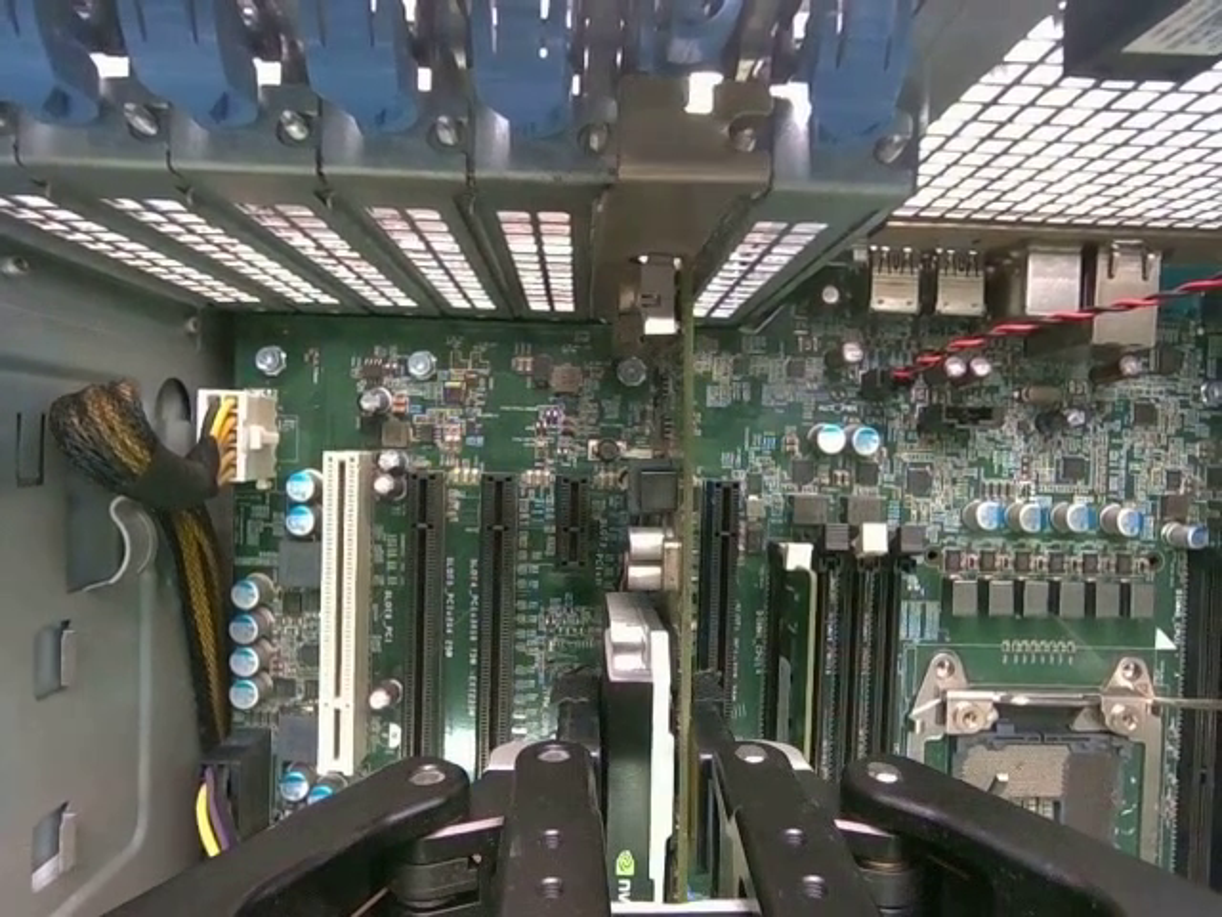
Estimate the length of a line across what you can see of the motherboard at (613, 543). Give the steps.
Real size ≈ 27.5 cm
Endpoints: (236, 522), (1187, 576)
Apparent size = √((1187 − 236)² + (576 − 522)²) = 953 px
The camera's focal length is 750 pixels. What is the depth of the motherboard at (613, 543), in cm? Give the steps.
Depth = focal length × real size / apparent size = 750 × 27.5 / 953 = 21.6 cm
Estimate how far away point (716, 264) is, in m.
0.142
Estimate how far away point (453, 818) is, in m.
0.099
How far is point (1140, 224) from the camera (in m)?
0.177
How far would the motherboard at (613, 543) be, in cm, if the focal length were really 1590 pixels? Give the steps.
Depth = focal length × real size / apparent size = 1590 × 27.5 / 953 = 45.9 cm
